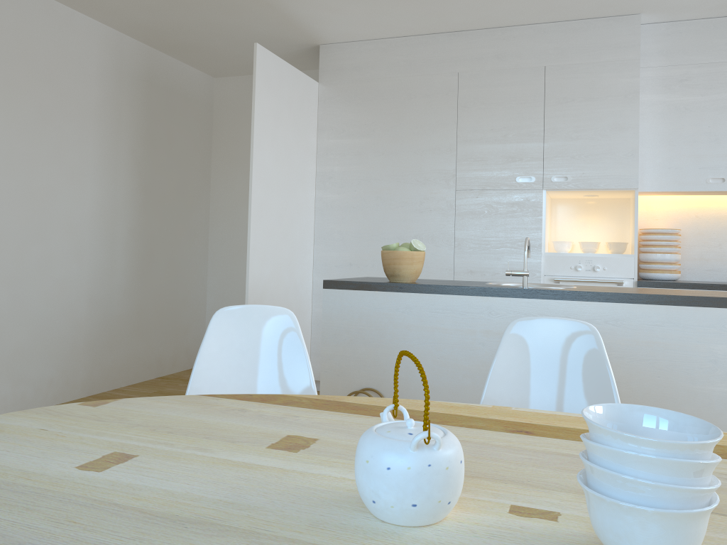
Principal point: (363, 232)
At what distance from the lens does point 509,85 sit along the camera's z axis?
4396mm

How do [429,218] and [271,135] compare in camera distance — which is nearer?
[271,135]

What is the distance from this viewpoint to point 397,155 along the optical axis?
4657 millimetres

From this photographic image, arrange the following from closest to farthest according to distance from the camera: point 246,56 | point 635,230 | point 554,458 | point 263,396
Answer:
1. point 554,458
2. point 263,396
3. point 635,230
4. point 246,56

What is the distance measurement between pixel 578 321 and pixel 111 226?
12.6ft

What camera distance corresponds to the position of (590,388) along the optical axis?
1.77 m

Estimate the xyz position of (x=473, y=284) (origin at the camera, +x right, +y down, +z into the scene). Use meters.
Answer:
(0.50, 0.23, 2.85)

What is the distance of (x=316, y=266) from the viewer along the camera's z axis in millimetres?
4842

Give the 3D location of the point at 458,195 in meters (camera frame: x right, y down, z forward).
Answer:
(0.68, -0.27, 4.49)

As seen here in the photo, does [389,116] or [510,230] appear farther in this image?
[389,116]

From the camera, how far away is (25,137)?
13.1 ft

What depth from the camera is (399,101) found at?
15.3 feet

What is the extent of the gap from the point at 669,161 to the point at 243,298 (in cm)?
366

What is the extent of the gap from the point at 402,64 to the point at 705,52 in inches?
80.2

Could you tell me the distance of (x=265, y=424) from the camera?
49.3 inches

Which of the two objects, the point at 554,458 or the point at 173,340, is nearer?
the point at 554,458

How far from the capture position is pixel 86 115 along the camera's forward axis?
14.6 ft

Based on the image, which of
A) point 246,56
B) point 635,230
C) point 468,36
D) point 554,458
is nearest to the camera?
point 554,458

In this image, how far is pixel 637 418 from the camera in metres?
0.80

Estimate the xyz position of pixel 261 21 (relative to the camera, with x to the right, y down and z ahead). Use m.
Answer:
(-0.72, -1.50, 4.46)

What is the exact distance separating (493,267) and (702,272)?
150 cm

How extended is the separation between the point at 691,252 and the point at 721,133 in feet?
2.87

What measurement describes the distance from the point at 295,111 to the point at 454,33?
128 centimetres
